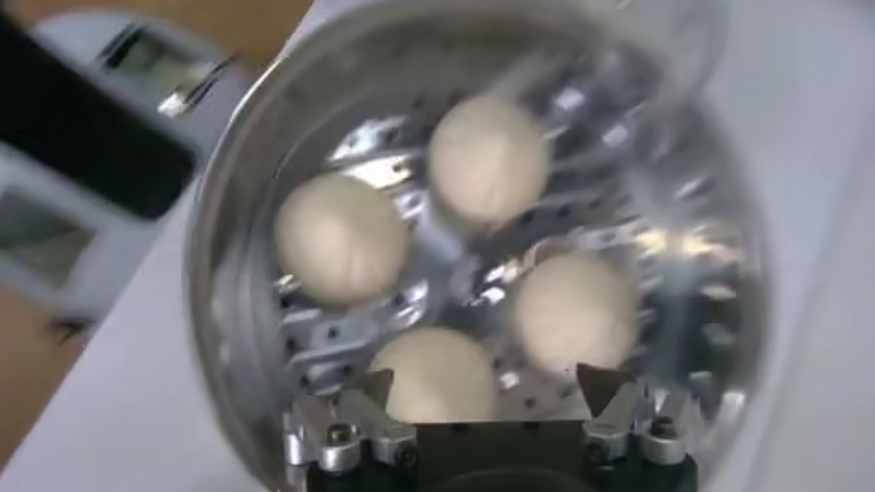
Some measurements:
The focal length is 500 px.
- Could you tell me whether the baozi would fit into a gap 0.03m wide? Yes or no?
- No
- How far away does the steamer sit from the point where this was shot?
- Around 0.275m.
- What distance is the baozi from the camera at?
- Close to 0.261m.
